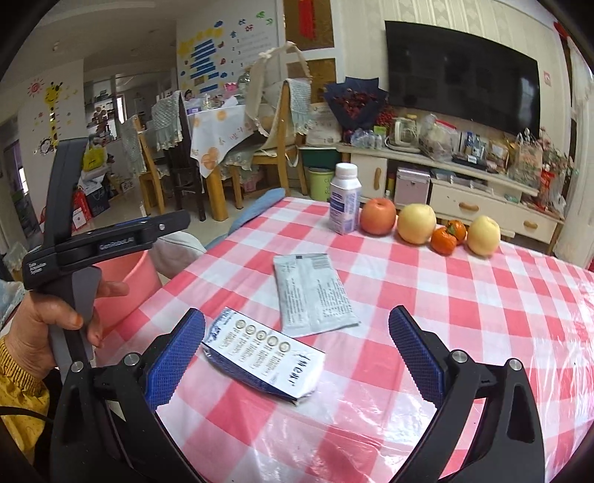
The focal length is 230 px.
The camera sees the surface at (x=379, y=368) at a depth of 0.7 feet.
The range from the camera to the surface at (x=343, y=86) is 4.3 feet.
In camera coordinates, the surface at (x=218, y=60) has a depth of 5.4 feet.
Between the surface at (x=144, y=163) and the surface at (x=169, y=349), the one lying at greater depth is the surface at (x=144, y=163).
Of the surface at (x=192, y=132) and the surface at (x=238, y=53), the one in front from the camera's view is the surface at (x=192, y=132).
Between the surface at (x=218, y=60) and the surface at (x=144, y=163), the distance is 4.4 feet.
